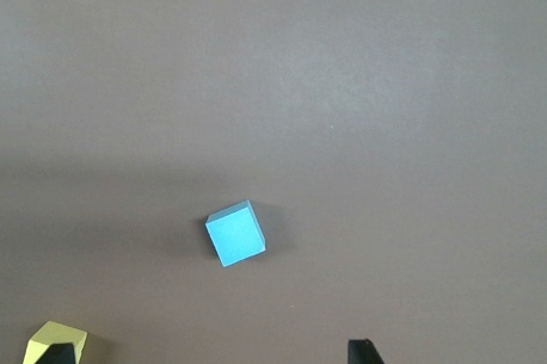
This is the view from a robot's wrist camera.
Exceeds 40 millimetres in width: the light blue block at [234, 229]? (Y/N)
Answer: Y
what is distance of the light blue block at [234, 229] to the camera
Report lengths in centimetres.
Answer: 58.6
